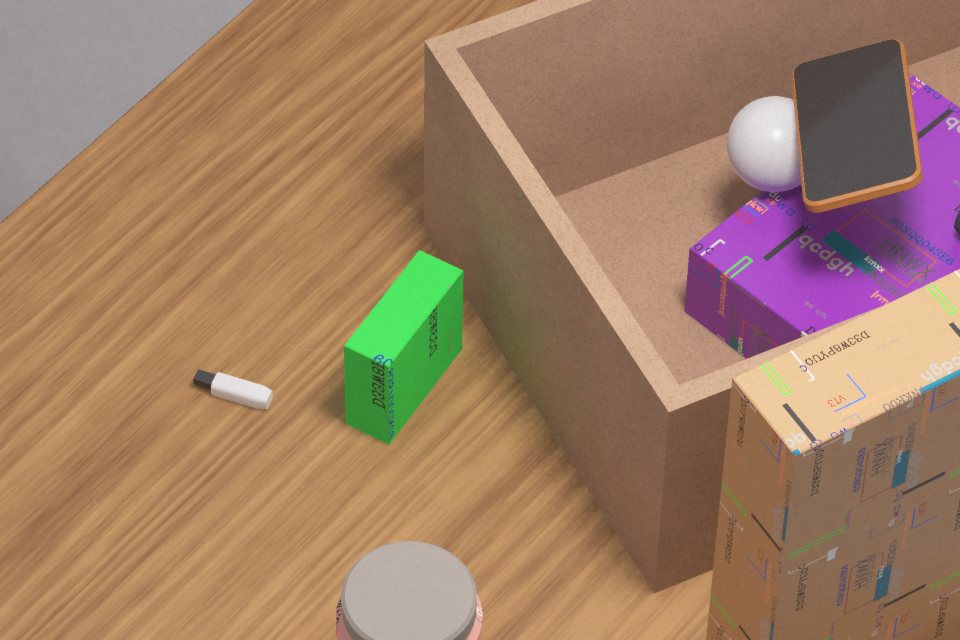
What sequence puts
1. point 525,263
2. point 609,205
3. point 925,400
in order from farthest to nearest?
point 609,205 → point 525,263 → point 925,400

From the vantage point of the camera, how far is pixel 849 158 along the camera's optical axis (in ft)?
7.47

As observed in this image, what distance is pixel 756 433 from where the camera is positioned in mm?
2017

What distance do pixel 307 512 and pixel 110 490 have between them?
0.12 m

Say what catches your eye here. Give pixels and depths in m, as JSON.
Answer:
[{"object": "box", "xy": [403, 347], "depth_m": 2.281}, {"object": "plug", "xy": [234, 389], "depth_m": 2.340}]

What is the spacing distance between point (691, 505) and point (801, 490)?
0.676 feet

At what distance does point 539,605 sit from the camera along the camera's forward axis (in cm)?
226.0

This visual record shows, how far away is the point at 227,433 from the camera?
91.89 inches

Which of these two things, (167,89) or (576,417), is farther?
(167,89)

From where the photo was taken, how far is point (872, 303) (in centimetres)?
231.9

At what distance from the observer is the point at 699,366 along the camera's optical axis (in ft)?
7.76

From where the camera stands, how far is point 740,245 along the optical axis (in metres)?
2.35

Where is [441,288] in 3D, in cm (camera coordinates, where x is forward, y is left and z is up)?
(230.7, 2.2, 1.8)

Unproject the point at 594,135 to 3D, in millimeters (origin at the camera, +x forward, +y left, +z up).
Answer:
(2420, -70, 112)

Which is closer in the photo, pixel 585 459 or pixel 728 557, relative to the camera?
pixel 728 557

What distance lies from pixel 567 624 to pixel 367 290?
10.60 inches

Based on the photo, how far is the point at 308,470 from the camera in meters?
2.32

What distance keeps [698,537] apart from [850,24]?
1.271 ft
